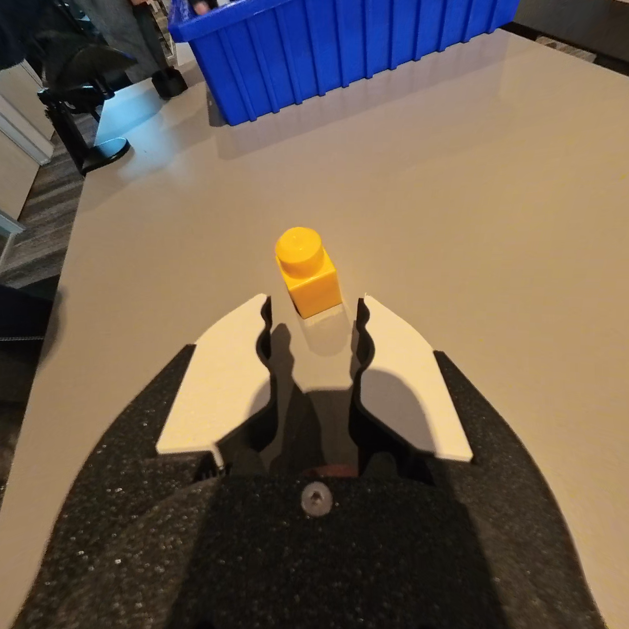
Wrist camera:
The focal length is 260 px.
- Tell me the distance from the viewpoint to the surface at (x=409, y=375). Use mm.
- That's 83 mm.
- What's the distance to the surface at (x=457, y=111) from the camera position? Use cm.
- Around 27.2 cm.
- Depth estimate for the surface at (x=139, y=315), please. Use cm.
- Roughly 22.4 cm.
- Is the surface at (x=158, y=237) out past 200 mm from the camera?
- yes
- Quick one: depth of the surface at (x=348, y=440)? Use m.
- I'd say 0.148 m.
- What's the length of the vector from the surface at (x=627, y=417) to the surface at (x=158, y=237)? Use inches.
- Close to 14.5 in.
